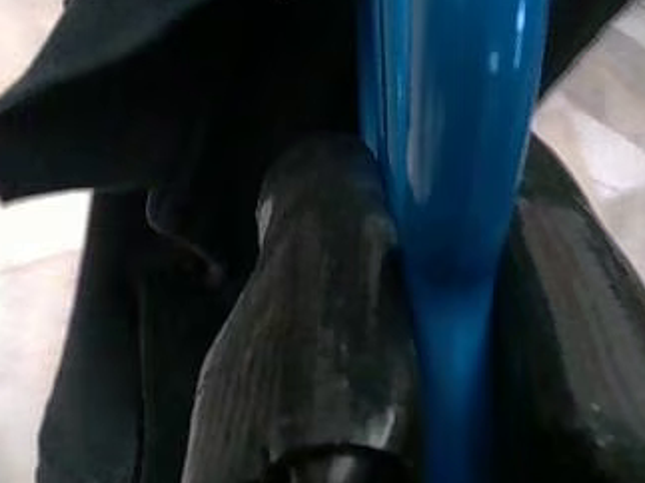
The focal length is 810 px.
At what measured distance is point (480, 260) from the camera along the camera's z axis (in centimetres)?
6.2

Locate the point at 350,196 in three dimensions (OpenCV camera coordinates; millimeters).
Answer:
(2, -4, 69)

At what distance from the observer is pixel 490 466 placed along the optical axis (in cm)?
6.3

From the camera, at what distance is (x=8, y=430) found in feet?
2.50

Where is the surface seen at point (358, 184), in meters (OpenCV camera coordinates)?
(0.003, -0.005, 0.071)

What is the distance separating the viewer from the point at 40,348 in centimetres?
81.4

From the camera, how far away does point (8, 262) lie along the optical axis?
85.5cm

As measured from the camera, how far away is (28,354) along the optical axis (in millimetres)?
806

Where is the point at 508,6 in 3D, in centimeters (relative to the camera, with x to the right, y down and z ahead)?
(1.3, -1.6, 5.6)

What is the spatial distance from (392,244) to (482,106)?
1.5 centimetres

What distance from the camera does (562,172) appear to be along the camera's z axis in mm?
75

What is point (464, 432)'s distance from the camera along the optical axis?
6.3 cm

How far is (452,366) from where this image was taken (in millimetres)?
63
